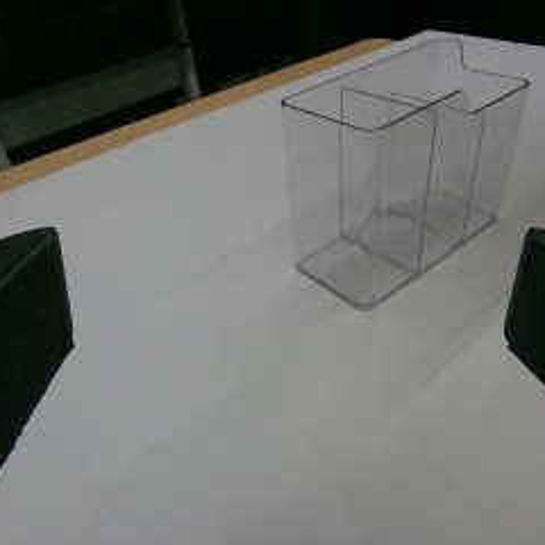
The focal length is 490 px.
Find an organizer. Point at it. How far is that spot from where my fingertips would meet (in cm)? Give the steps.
Where the fingertips would meet: at (276, 251), depth ≈ 10.8 cm
Organizer: at (403, 180), depth ≈ 22.7 cm
Forward = object depth − fingertip depth = 22.7 − 10.8 = 11.9 cm
Right of the fingertips ≈ 6.4 cm
Down from the fingertips ≈ -3.8 cm
Straight-line distance = √(forward² + right² + down²) = √(11.9² + 6.4² + (-3.8)²) = 14.0 cm
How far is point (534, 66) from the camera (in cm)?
51.6
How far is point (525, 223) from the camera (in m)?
0.31
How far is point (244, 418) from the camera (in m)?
0.22
